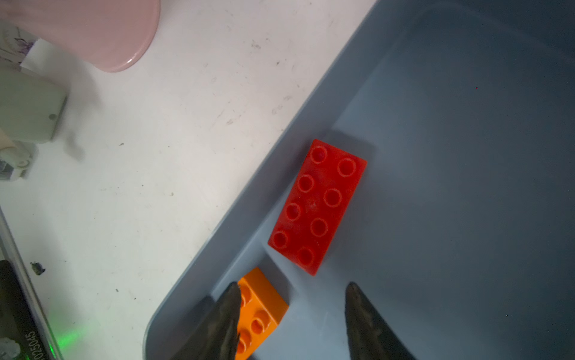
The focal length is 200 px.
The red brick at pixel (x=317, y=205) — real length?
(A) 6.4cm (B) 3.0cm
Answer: A
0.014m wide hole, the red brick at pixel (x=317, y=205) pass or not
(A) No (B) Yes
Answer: A
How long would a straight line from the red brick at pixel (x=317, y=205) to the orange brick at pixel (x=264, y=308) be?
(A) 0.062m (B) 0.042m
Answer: A
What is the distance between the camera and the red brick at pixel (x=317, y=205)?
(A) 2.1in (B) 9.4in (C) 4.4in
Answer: C
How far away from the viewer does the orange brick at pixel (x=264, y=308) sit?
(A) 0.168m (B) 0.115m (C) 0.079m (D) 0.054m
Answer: B
